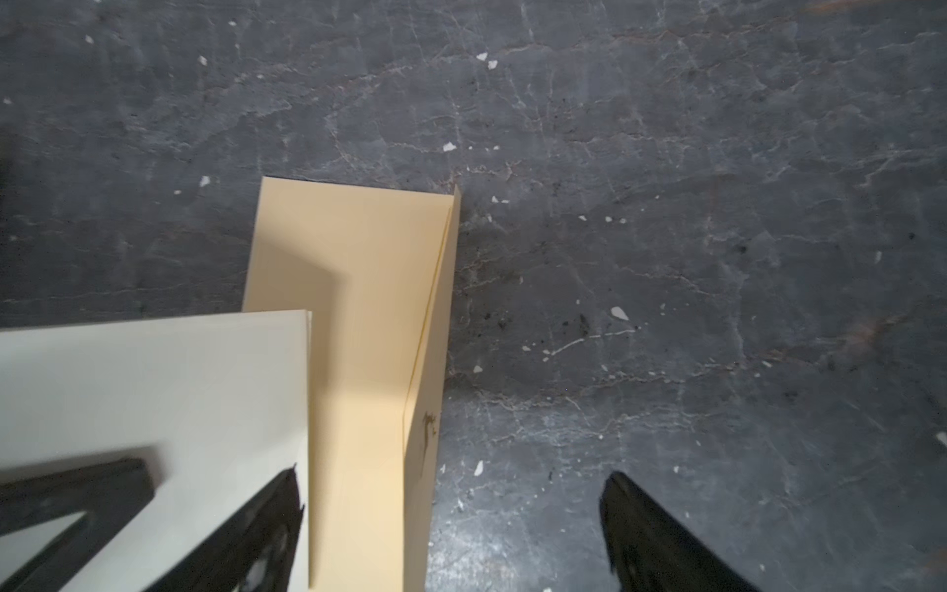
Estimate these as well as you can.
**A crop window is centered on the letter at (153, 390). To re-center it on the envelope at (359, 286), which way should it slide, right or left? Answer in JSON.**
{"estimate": "right"}

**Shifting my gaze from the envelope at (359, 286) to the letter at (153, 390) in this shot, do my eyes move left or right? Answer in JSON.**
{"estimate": "left"}

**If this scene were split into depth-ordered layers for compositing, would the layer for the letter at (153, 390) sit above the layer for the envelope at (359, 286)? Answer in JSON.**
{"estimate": "yes"}

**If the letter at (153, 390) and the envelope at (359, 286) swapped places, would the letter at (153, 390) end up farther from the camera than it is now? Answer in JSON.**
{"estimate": "yes"}

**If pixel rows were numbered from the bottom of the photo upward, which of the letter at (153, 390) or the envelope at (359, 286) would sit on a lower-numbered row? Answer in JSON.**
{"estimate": "the letter"}

